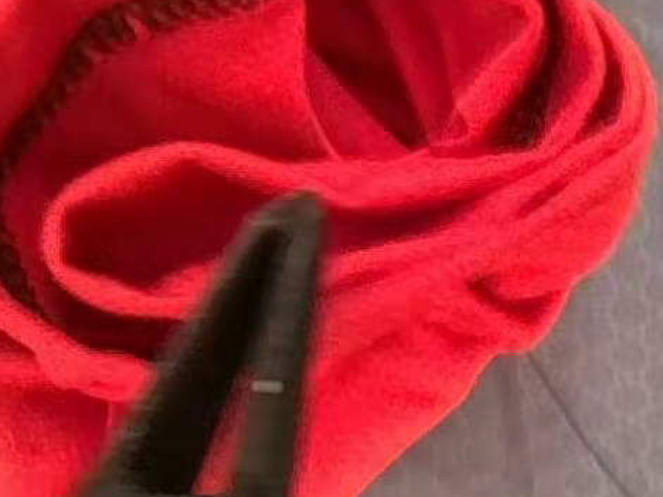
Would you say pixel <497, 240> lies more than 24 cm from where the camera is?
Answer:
nope
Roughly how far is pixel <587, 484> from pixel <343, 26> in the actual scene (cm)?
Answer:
That's roughly 10.5 cm.
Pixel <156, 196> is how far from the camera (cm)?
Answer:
Close to 14.4 cm.
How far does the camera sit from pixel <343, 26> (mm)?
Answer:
The depth is 160 mm.
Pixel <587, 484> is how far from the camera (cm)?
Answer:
About 18.6 cm from the camera.
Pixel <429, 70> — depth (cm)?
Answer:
Approximately 15.7 cm.
